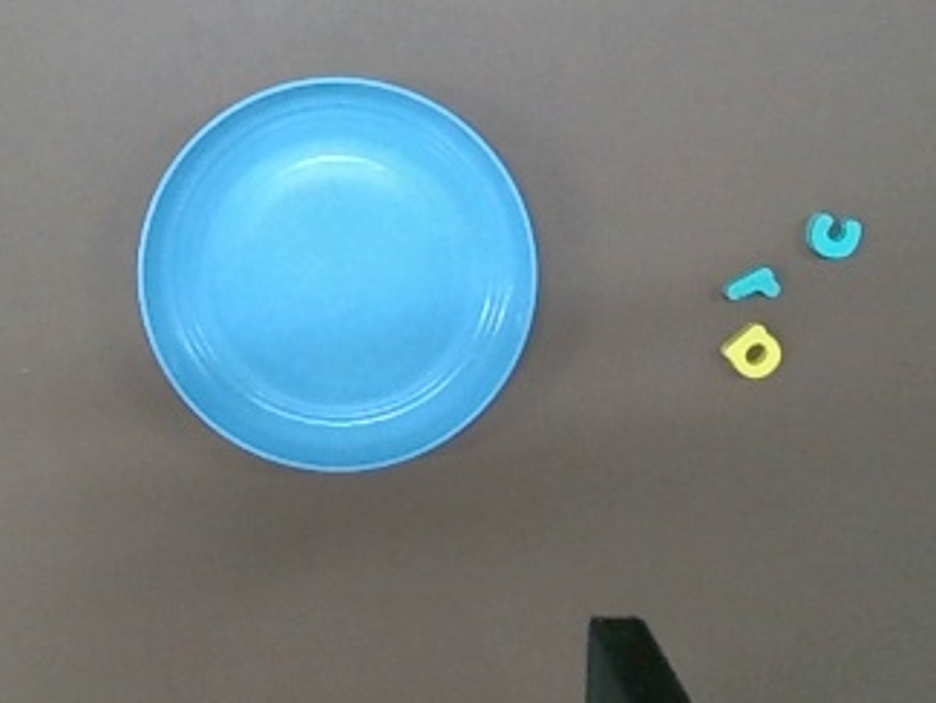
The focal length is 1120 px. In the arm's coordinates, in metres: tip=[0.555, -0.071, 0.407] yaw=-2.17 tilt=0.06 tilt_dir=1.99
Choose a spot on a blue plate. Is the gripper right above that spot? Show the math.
Blue plate: pixel (338, 278)
Going straight down, the gripper lands at: (336, 232)
Offset right in the image: about 0.001 m
Offset up in the image: about -0.024 m
Image right, in the arm's axes = (cos(yaw), sin(yaw)) = (cos(-2.17), sin(-2.17)) = (-0.564, -0.826)
Image up, in the arm's axes = (-sin(yaw), cos(yaw)) = (0.826, -0.564)
Move = offset right * image right + offset up * image up = 0.001 * (-0.564, -0.826) + (-0.024) * (0.826, -0.564) = (-0.020, 0.013) m
Goal = tip + move = (0.555, -0.071) + (-0.020, 0.013) = (0.535, -0.058) m
Length of the move = sqrt((-0.020)^2 + 0.013^2) = 0.024 m
Lined up (within 0.02 m)? 0.024 >= 0.02, so no
